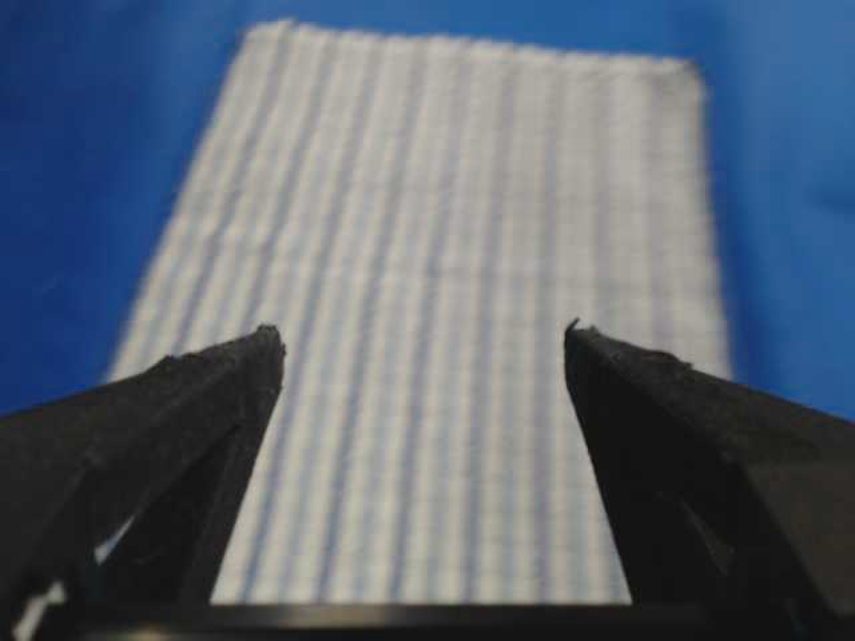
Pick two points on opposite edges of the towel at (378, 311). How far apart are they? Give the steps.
Physical size ≈ 25.8 cm
Endpoints: (132, 311), (720, 311)
Size in pixels = 720 - 132 = 588 px
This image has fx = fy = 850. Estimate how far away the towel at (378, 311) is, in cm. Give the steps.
Distance = focal length · physical size / size in pixels = 850 · 25.8 / 588 = 37.3 cm
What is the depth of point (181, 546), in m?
0.13
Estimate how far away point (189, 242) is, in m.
0.40
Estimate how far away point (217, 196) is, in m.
0.42
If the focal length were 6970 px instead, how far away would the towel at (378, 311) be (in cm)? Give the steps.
Distance = focal length · physical size / size in pixels = 6970 · 25.8 / 588 = 305.8 cm
